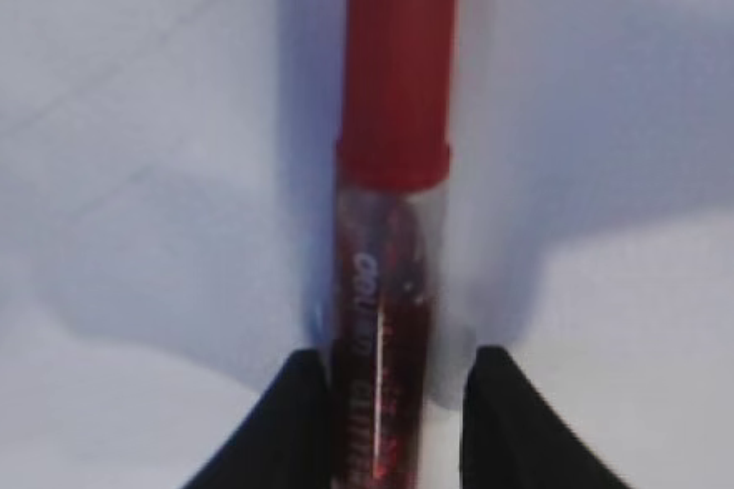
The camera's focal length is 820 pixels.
Q: need to line up on the red glitter glue tube at (x=388, y=251), how much each way
In m, please.
A: Left by 0.000 meters, up by 0.026 meters
Q: depth from camera for the red glitter glue tube at (x=388, y=251)
In m, please.
A: 0.102 meters
